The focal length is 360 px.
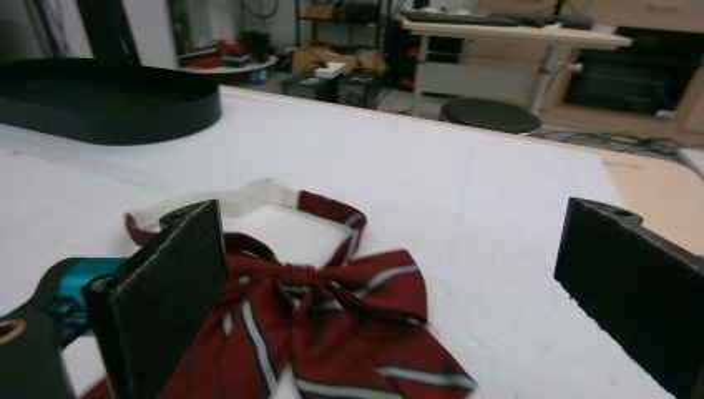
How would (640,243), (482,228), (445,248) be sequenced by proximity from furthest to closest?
(482,228)
(445,248)
(640,243)

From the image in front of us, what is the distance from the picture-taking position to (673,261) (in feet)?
0.206

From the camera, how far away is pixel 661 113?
6.539 feet

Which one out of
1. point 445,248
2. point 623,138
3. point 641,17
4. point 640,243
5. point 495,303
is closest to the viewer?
point 640,243

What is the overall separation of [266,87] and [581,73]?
7.191 ft

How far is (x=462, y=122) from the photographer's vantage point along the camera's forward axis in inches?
44.29

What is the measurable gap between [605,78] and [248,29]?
2957 mm

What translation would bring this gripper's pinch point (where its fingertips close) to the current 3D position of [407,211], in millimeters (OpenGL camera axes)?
(31, -3, -147)

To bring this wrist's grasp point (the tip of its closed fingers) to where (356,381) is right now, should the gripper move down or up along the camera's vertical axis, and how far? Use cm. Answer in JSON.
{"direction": "down", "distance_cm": 6.8}

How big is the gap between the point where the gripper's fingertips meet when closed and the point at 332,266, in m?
0.083

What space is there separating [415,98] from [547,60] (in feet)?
2.035

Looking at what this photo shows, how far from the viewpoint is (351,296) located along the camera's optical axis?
17.5 centimetres

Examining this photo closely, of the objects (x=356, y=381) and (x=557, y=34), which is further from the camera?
(x=557, y=34)

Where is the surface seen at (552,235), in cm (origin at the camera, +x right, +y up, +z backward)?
(13.7, -2.5, -24.5)

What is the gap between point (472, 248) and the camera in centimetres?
22.8

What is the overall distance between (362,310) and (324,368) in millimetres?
33

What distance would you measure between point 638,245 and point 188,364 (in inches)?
6.30

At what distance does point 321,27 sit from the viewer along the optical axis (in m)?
3.234

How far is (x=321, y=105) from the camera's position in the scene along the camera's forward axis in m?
0.452

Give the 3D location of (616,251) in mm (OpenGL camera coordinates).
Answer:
(55, -11, -75)

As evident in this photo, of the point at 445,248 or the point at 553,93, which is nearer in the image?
the point at 445,248

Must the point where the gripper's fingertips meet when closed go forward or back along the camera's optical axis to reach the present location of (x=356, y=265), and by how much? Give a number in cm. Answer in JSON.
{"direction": "forward", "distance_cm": 7.5}

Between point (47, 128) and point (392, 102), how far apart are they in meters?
2.464

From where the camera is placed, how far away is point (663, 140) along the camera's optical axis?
203.6 cm

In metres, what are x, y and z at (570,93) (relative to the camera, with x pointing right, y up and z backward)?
(1.295, 0.621, -2.122)

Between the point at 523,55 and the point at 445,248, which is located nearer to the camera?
the point at 445,248

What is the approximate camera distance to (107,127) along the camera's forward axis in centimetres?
31.7
